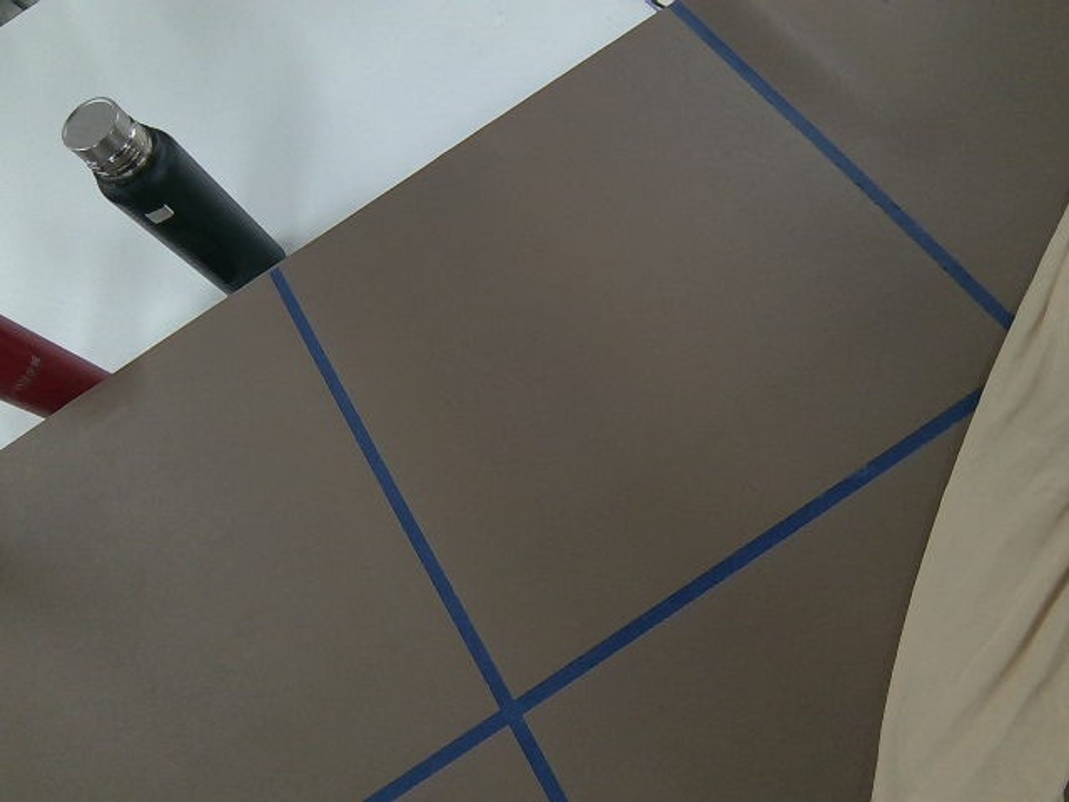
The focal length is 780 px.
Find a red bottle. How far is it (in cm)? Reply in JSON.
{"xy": [34, 376], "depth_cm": 65.4}
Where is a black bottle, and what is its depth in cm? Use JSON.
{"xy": [169, 191], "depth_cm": 61.4}
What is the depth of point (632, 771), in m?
0.460
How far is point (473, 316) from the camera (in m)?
0.589
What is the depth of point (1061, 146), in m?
0.532
